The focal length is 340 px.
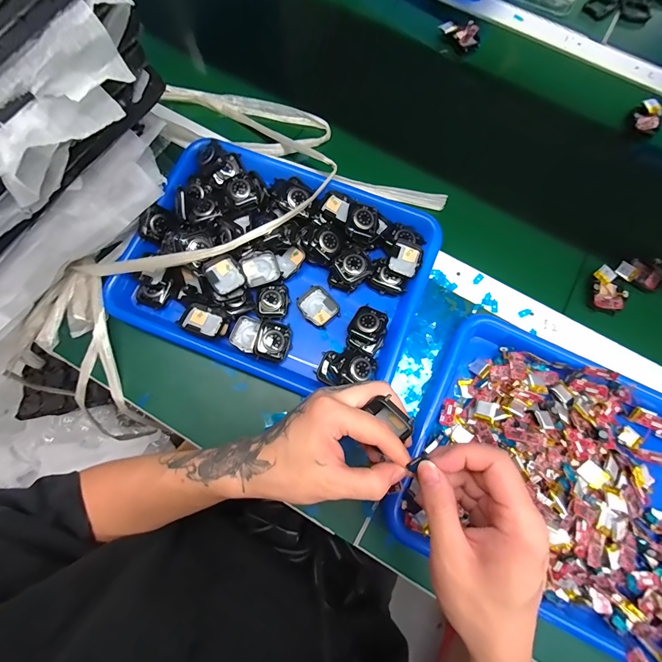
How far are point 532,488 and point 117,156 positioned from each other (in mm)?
517

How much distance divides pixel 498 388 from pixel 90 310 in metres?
0.448

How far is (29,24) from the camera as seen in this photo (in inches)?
8.91

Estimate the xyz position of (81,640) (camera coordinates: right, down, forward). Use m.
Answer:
(-0.154, 0.191, 0.207)

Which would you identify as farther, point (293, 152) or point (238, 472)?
point (293, 152)

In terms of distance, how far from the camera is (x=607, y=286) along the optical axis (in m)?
0.404

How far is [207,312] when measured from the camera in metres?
0.384

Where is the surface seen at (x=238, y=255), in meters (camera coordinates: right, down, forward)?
(-0.104, -0.084, 0.377)

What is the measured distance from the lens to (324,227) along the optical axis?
1.269ft

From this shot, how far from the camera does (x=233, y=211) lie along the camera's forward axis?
1.272 feet

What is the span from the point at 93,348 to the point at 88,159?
0.195 metres

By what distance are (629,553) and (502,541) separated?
0.805 ft

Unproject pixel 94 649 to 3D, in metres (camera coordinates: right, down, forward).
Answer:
(-0.146, 0.197, 0.207)

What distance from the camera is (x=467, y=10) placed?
514mm

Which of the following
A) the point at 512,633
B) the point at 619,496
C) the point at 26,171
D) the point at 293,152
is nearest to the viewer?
the point at 512,633

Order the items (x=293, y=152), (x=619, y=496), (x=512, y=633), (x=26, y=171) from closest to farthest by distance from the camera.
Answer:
(x=512, y=633) → (x=26, y=171) → (x=619, y=496) → (x=293, y=152)

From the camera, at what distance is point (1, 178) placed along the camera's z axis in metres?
0.250

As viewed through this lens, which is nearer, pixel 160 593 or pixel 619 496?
pixel 160 593

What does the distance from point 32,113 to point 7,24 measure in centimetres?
5.0

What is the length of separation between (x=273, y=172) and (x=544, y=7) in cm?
50.6

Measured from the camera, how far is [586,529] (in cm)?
31.2

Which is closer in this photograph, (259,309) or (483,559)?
(483,559)

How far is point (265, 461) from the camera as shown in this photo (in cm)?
23.7
